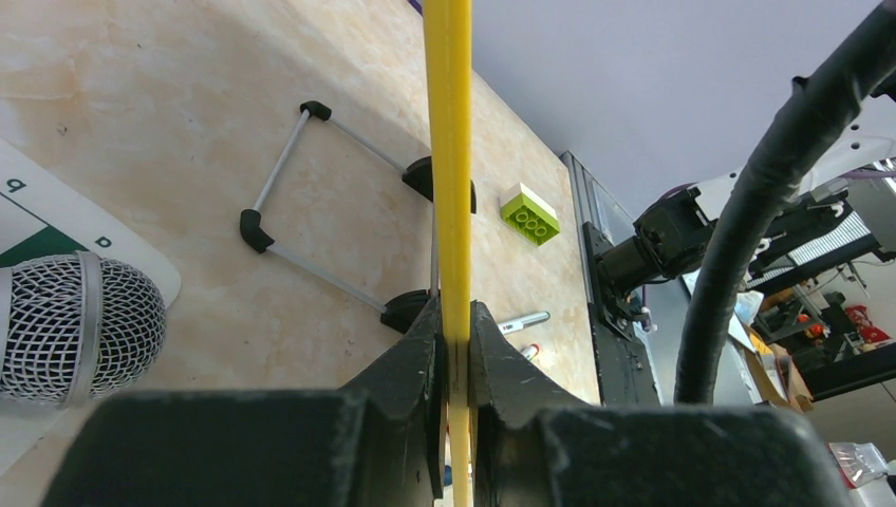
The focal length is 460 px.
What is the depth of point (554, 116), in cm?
80.0
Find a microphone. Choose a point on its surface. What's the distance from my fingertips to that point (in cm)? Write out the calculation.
Where the fingertips would meet: at (455, 313), depth ≈ 14.9 cm
Microphone: at (82, 305), depth ≈ 13.1 cm
Forward = object depth − fingertip depth = 13.1 − 14.9 = -1.8 cm
Right of the fingertips ≈ -10.8 cm
Down from the fingertips ≈ -0.4 cm
Total distance = √(forward² + right² + down²) = √((-1.8)² + (-10.8)² + (-0.4)²) = 11.0 cm
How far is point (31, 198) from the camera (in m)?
0.182
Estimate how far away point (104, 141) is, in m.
0.219
